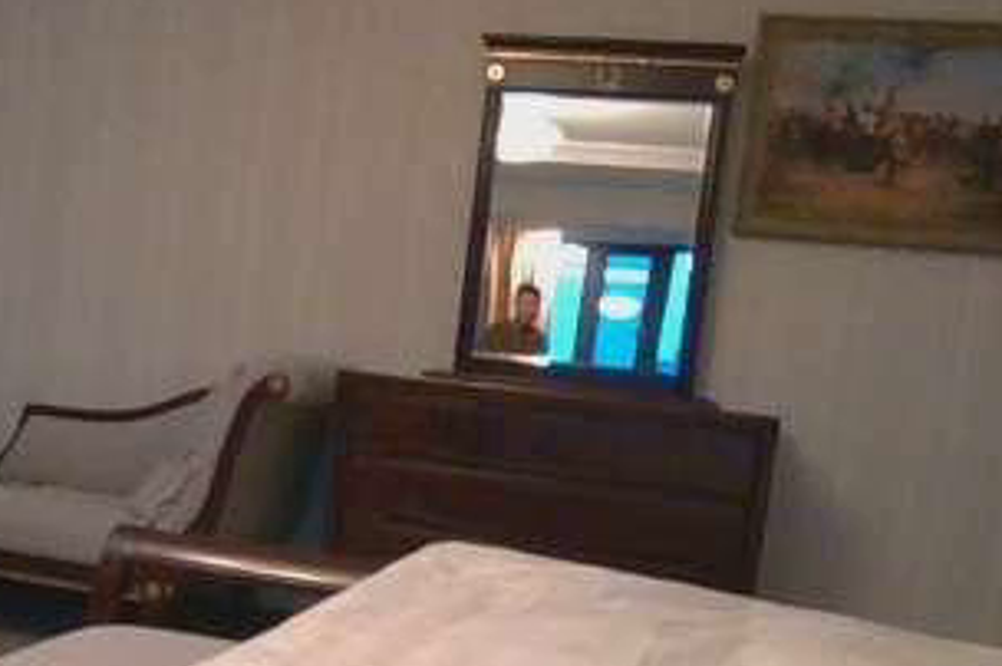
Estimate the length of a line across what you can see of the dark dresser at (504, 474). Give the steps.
True size ≈ 110.3 cm
Edge pixels: (338, 458), (764, 499)
Size in pixels = √((764 − 338)² + (499 − 458)²) = 428 px
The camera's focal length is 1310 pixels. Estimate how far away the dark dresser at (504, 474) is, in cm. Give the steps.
Depth = focal length × true size / size in pixels = 1310 × 110.3 / 428 = 337.6 cm
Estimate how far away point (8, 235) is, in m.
4.243
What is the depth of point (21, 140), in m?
4.205
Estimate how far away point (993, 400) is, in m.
3.522
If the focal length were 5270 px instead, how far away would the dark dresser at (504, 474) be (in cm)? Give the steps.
Depth = focal length × true size / size in pixels = 5270 × 110.3 / 428 = 1358.1 cm
